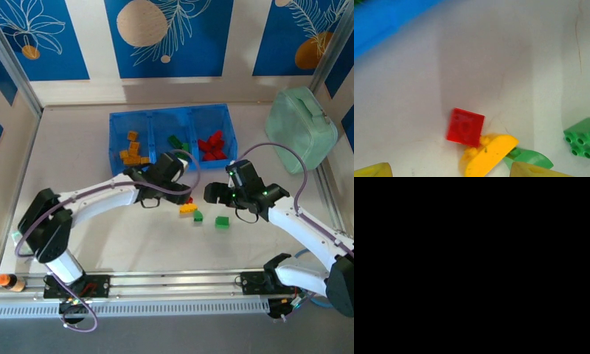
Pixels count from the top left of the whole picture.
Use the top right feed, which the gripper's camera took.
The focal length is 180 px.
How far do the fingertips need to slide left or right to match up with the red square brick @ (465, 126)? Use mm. Right by 15 millimetres
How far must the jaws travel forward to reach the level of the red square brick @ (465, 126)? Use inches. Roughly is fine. 3 inches
